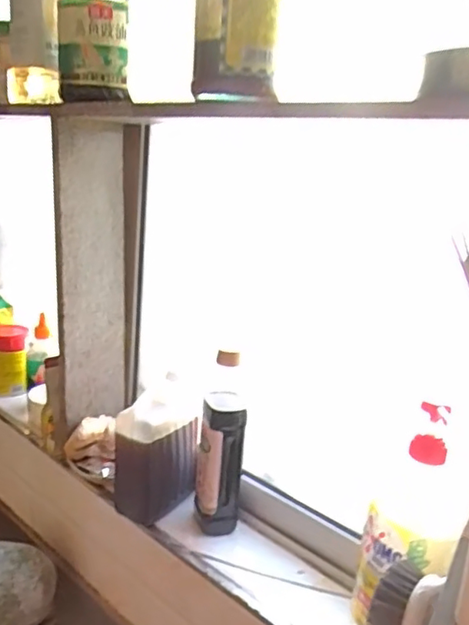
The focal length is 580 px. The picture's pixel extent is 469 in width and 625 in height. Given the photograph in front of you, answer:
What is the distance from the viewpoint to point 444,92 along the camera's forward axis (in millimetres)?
410

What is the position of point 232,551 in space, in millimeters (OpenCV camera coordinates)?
(-3, 293, 708)

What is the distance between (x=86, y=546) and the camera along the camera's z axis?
88.6cm

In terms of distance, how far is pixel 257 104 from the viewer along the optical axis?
0.509 meters

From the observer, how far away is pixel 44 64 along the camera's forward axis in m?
0.796

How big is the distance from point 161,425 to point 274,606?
244mm

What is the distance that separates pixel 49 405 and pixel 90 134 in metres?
0.419

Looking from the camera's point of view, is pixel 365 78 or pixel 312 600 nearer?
pixel 312 600

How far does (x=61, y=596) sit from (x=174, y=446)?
1.076 ft

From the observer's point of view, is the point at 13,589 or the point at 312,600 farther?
the point at 13,589

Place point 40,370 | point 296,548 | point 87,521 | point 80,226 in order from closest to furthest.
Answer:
point 296,548 < point 80,226 < point 87,521 < point 40,370

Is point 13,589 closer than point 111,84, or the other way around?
point 111,84

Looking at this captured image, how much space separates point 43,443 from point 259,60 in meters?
0.674

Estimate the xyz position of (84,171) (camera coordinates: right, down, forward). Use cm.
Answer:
(-20.9, -19.6, 80.3)

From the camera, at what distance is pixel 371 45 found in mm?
706

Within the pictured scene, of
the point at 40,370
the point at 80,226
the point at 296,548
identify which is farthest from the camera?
the point at 40,370

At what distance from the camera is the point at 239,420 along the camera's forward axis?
711 millimetres

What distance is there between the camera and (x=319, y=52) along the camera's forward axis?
68.3 cm

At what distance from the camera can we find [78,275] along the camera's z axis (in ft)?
2.752

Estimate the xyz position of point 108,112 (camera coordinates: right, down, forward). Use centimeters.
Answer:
(-14.3, -22.5, 65.6)

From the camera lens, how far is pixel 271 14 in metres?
0.509

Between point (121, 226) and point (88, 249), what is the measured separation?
0.205 feet

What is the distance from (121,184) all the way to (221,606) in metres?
0.580
